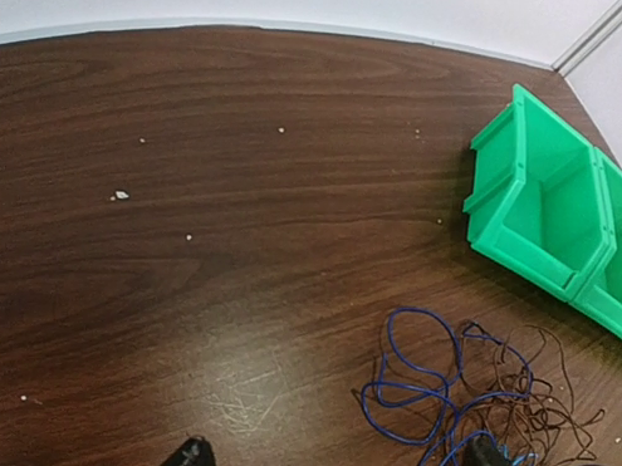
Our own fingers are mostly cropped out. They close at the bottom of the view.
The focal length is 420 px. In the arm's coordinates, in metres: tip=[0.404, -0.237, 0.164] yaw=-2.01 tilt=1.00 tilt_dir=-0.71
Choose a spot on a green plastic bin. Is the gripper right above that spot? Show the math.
Green plastic bin: pixel (539, 205)
Where the gripper would land: (232, 458)
Offset right in the picture ~ 0.304 m
Offset up in the picture ~ 0.254 m
Picture right, in the arm's axes = (cos(yaw), sin(yaw)) = (cos(-2.01), sin(-2.01)) = (-0.425, -0.905)
Picture up, in the arm's axes = (-sin(yaw), cos(yaw)) = (0.905, -0.425)
Move = offset right * picture right + offset up * picture up = 0.304 * (-0.425, -0.905) + 0.254 * (0.905, -0.425) = (0.101, -0.383) m
Target = tip + move = (0.404, -0.237) + (0.101, -0.383) = (0.505, -0.620) m
Distance to move = sqrt(0.101**2 + (-0.383)**2) = 0.396 m
Lined up (within 0.02 m)? 0.396 >= 0.02, so no
